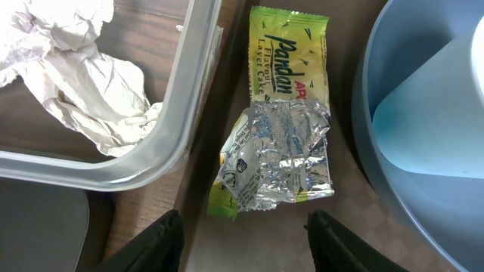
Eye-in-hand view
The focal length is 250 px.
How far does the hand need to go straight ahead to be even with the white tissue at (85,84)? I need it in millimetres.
56 mm
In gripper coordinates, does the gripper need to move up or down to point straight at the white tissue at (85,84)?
up
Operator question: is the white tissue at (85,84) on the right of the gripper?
no
